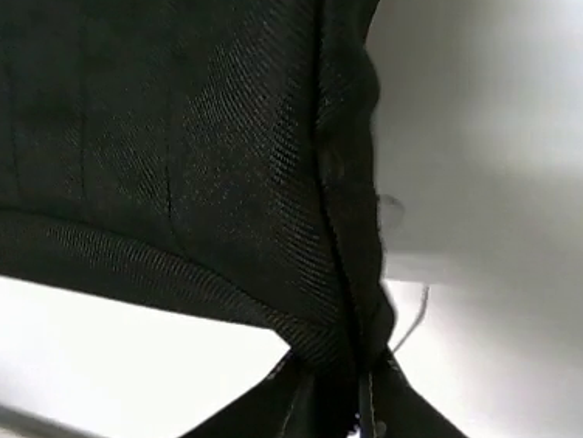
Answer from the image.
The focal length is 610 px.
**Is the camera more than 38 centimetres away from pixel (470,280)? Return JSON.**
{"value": false}

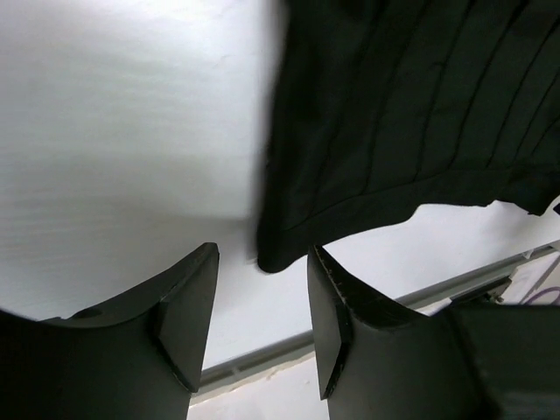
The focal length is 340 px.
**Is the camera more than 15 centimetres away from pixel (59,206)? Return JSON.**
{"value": false}

